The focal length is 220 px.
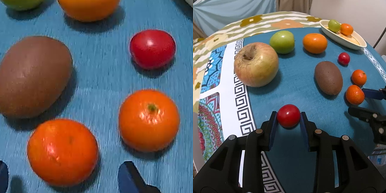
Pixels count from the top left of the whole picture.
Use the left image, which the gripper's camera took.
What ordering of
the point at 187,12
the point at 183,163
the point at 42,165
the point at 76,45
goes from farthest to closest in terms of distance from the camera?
1. the point at 187,12
2. the point at 76,45
3. the point at 183,163
4. the point at 42,165

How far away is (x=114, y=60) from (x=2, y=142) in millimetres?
105

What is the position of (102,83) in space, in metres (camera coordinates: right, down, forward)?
(0.004, -0.010, 0.159)

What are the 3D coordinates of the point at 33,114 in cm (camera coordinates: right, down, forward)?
(-3.9, 1.1, 13.1)

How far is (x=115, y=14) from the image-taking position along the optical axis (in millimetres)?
202

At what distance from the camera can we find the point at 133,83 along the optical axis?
158 mm

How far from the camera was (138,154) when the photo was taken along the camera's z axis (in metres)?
0.13

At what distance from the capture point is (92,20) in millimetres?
182

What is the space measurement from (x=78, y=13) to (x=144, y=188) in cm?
14.5

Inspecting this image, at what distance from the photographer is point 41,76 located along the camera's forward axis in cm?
12.7

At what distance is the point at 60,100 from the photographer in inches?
6.00

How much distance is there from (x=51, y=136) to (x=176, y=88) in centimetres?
10.0

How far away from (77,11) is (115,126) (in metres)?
0.10

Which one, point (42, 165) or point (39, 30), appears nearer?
point (42, 165)

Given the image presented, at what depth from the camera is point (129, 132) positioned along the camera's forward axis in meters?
0.12

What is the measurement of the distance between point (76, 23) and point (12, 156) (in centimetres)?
13.3

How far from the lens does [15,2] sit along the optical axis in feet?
0.62

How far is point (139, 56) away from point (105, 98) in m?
0.04

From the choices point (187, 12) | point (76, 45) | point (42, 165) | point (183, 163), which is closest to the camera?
point (42, 165)

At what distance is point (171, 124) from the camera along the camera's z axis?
0.11 m

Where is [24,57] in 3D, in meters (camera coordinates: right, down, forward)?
(-0.044, -0.025, 0.129)

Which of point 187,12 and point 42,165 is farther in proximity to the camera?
point 187,12

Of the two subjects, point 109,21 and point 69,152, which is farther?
point 109,21
